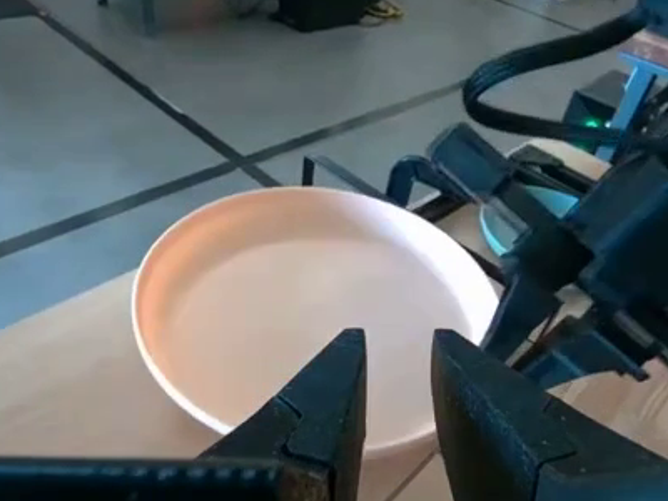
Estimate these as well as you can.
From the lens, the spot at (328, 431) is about 0.06 m away.
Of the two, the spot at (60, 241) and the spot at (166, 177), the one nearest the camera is the spot at (60, 241).
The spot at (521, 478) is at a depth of 0.06 m.
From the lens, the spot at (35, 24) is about 3.18 m away.
